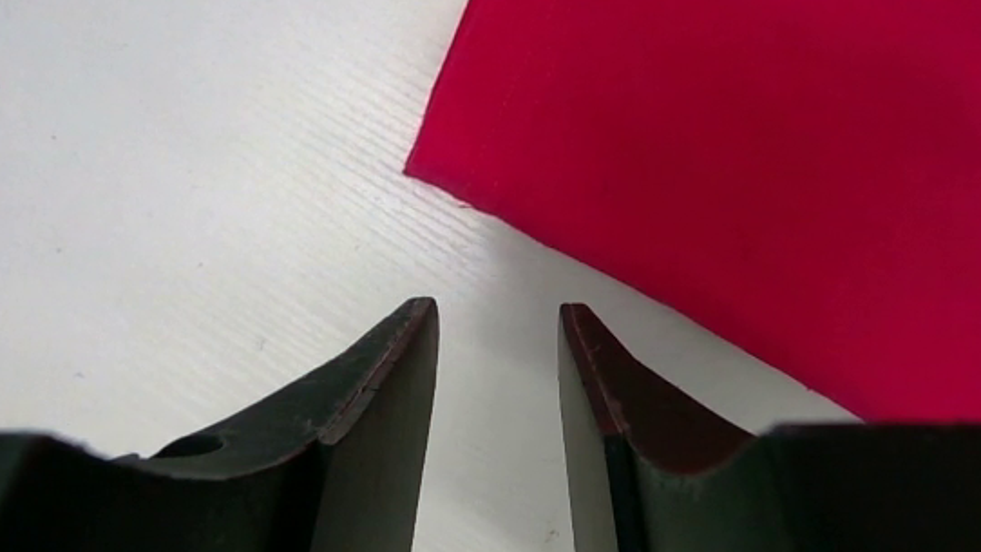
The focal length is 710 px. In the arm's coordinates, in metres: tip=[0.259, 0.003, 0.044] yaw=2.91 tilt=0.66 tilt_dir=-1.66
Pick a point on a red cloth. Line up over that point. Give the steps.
Red cloth: pixel (777, 64)
Spot straight below the gripper: (516, 269)
Error right in the image ≈ 0.061 m
Error up in the image ≈ 0.051 m
Image right, in the arm's axes = (cos(yaw), sin(yaw)) = (cos(2.91), sin(2.91)) = (-0.973, 0.230)
Image up, in the arm's axes = (-sin(yaw), cos(yaw)) = (-0.230, -0.973)
Move = error right × image right + error up × image up = 0.061 × (-0.973, 0.230) + 0.051 × (-0.230, -0.973) = (-0.071, -0.036) m
New position = tip + move = (0.259, 0.003) + (-0.071, -0.036) = (0.188, -0.033) m
Length of the move = √((-0.071)² + (-0.036)²) = 0.080 m
Lined up before the move (within 0.02 m)? 0.080 ≥ 0.02, so no
